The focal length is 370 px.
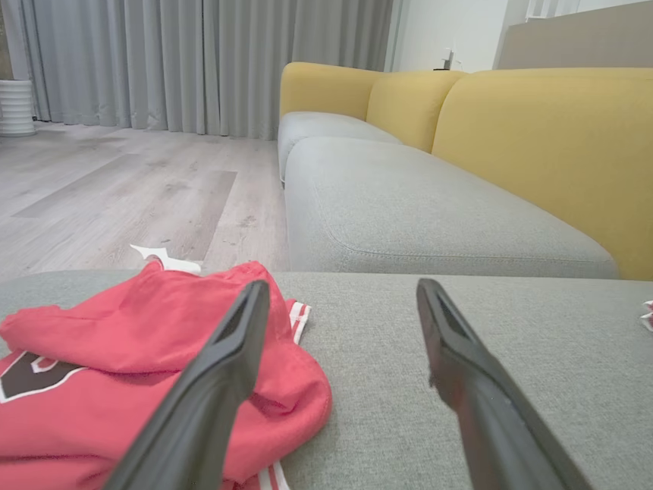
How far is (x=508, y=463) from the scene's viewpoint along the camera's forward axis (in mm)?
57

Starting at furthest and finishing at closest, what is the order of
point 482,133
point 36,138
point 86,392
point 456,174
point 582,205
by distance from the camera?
1. point 36,138
2. point 482,133
3. point 456,174
4. point 582,205
5. point 86,392

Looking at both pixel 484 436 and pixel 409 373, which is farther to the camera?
pixel 409 373

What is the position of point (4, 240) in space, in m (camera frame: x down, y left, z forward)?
(-0.016, 1.040, 1.210)

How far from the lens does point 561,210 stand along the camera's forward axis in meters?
0.85

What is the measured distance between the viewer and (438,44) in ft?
7.64

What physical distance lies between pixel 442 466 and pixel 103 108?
396.1 cm

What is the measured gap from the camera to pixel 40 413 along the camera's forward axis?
0.15 metres

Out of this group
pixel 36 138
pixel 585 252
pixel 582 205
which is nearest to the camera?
pixel 585 252

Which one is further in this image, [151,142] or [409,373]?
[151,142]

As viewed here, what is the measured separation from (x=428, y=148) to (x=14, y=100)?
275.0 centimetres

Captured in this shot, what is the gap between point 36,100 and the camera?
127.65 inches

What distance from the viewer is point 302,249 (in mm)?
715

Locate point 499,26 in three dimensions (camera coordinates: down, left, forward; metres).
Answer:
(-0.995, -0.789, 1.673)

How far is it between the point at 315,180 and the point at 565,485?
0.88 m

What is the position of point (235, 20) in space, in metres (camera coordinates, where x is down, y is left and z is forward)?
(-1.888, 0.759, 3.212)

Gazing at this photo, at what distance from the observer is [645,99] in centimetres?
68.0

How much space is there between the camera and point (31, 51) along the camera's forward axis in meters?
3.08

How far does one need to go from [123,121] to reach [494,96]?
10.798ft

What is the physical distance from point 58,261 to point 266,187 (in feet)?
3.59

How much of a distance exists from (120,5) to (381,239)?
3.60m

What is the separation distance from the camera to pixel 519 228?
2.129ft
